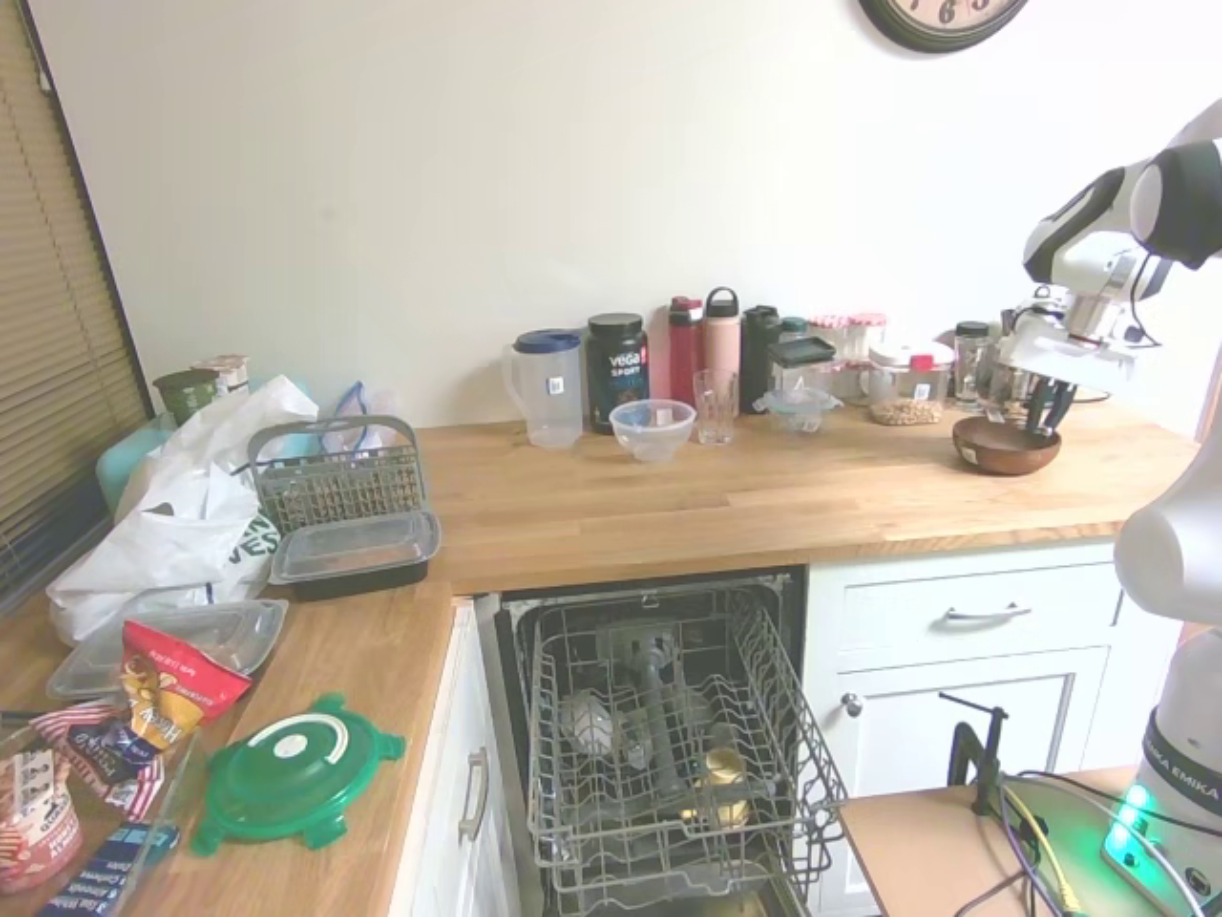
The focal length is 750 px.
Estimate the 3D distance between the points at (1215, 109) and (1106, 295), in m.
0.36
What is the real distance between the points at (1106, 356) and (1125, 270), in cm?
18.3
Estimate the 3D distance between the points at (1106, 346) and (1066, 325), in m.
0.07
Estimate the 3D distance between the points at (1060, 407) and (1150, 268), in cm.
25.2
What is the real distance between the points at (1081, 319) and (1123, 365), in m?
0.11
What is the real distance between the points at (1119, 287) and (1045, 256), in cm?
10.6
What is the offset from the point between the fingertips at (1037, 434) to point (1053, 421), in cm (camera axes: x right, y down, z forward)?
1.4, -2.0, -1.9
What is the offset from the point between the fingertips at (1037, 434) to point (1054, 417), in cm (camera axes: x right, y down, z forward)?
1.5, -2.6, -2.0
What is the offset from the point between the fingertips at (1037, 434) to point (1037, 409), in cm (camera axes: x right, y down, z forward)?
-0.9, -3.9, -1.7
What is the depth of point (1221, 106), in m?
0.71
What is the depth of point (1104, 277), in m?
1.02
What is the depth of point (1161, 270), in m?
1.00
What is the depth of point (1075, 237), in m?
0.96
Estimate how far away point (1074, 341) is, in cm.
114.4
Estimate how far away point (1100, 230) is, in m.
0.92
